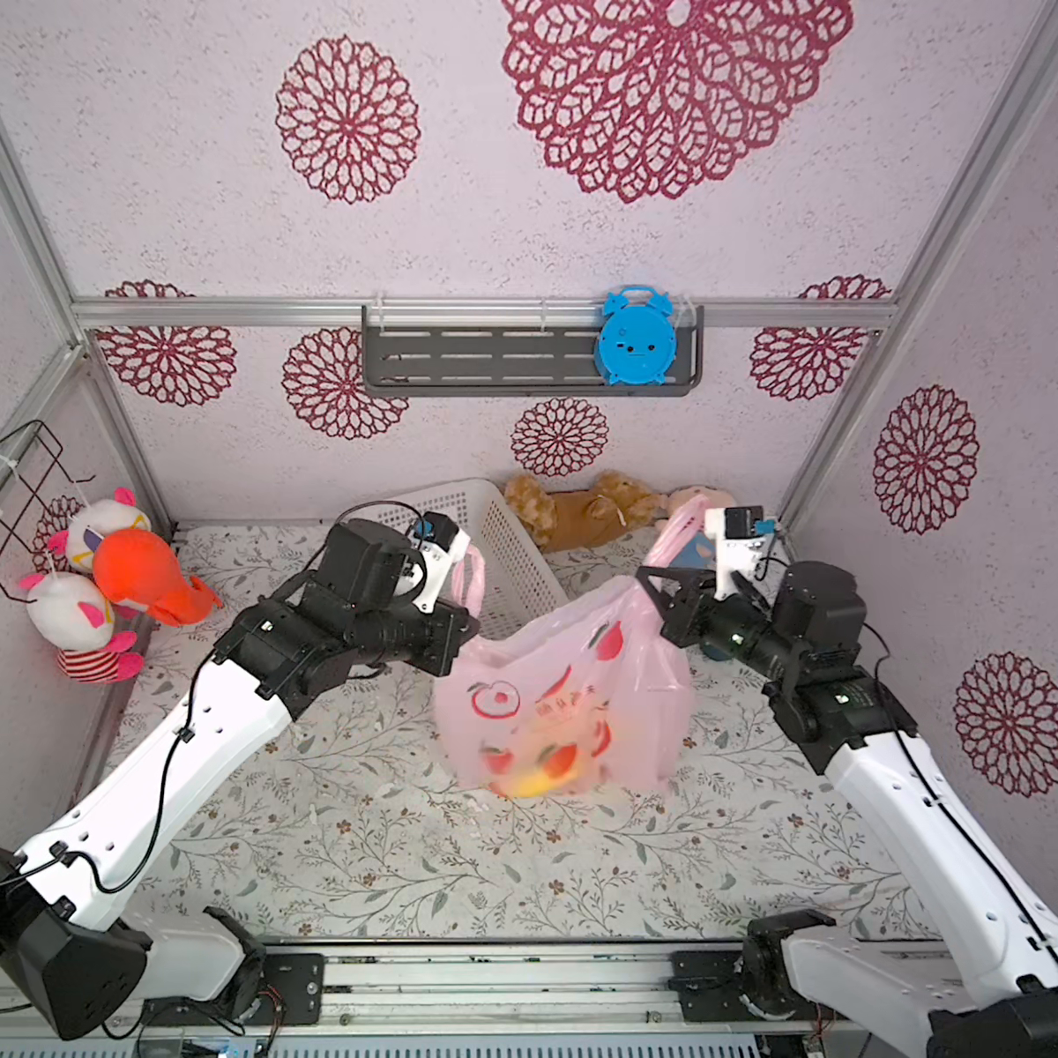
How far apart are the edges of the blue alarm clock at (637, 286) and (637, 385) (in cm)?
14.9
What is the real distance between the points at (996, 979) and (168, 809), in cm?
52.5
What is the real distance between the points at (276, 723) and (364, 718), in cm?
51.1
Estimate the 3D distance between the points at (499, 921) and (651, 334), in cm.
80.1
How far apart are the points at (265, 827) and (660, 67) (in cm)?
104.1
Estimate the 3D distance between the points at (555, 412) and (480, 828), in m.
0.678
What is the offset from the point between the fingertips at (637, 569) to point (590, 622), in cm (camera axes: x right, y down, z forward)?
-5.1, 6.0, 0.8
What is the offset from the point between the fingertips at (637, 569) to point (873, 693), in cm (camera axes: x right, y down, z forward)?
14.1, 10.7, -18.9
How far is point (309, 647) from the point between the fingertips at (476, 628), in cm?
26.4
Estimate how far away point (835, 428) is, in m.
1.096
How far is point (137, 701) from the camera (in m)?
0.998
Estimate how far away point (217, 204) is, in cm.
84.7
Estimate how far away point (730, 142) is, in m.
0.799
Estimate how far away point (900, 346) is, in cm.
97.0
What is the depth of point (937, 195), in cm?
84.8
